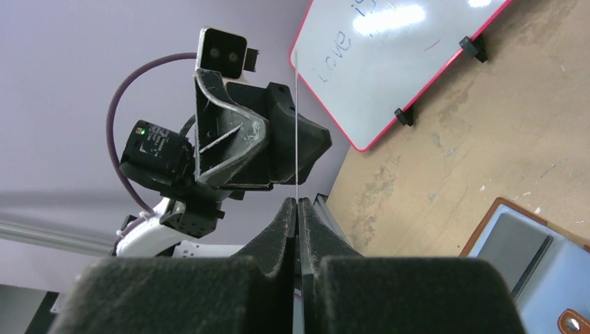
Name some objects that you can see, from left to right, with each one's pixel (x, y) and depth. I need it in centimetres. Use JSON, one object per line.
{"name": "black plastic clip", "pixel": [251, 54], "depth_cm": 30.3}
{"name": "whiteboard with red frame", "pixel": [364, 61], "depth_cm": 56.0}
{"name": "black plastic clip", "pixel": [406, 117], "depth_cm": 53.1}
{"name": "black plastic clip", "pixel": [476, 48], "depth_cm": 41.0}

